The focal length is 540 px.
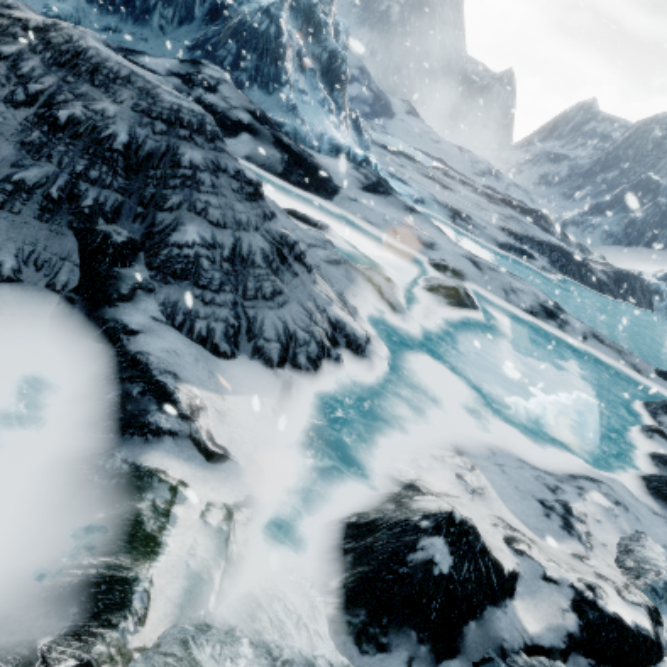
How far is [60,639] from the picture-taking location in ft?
7.05

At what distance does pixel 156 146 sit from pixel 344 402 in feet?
10.0

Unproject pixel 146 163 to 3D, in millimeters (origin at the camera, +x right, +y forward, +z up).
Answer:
(-1732, 5100, 1572)

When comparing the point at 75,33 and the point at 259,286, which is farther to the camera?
the point at 75,33

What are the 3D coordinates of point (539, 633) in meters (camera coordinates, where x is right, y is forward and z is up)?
(1.21, 3.13, -1.77)

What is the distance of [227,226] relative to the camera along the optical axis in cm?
532

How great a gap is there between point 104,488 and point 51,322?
64.2 inches

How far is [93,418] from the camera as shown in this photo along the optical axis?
3.35 m

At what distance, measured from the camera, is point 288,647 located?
101 inches

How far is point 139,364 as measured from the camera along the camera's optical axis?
12.5 feet

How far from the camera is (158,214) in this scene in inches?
195

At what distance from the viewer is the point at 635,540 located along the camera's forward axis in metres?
4.77

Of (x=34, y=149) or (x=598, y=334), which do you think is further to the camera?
(x=598, y=334)

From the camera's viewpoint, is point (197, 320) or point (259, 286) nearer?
point (197, 320)

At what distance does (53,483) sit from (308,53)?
67.2 feet

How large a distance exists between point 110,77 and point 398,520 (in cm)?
506

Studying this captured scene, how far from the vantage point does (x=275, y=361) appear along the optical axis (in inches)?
187

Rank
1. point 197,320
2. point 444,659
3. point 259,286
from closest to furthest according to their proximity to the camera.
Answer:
point 444,659, point 197,320, point 259,286

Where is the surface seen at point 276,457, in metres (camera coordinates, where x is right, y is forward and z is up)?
(-0.41, 3.96, -0.92)

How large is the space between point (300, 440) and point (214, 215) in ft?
7.74

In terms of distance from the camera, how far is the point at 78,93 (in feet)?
17.4

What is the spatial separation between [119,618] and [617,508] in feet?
15.8

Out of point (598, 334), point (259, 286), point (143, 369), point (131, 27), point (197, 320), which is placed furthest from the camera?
point (131, 27)
